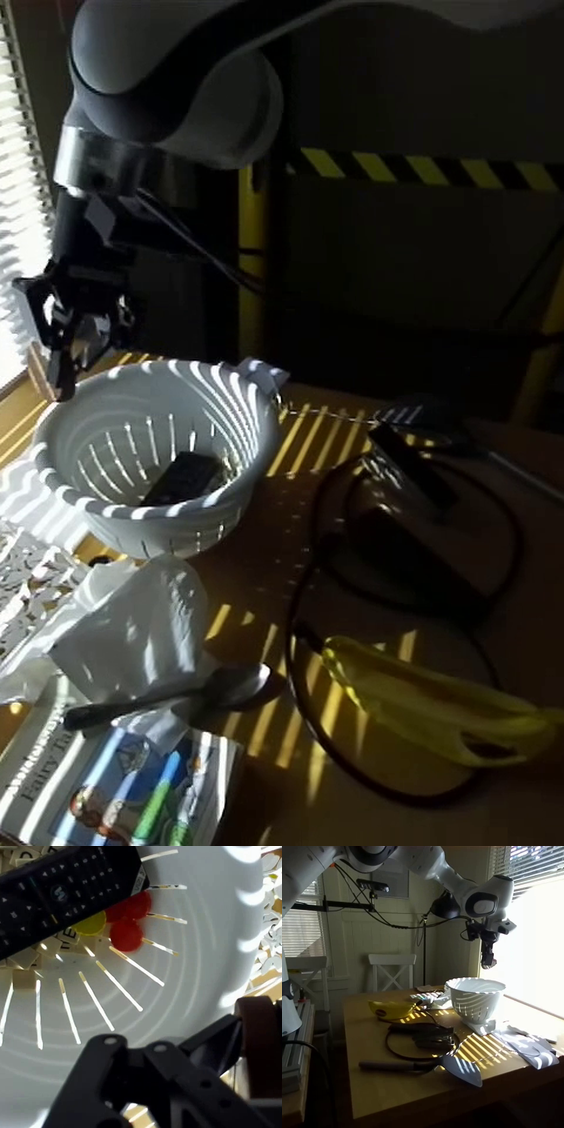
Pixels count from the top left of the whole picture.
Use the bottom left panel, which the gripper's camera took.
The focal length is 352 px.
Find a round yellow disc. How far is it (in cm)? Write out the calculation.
Pixel: (91, 924)
Edges: (78, 933), (105, 920)
Size in the image = √((105 - 78)² + (933 - 920)²) = 30 px
Physical size ≈ 2.5 cm
Distance = focal length · physical size / size in the image = 352 · 2.5 / 30 = 29.3 cm
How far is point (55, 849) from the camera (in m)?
0.26
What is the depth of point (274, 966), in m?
0.42
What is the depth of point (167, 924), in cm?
28.6
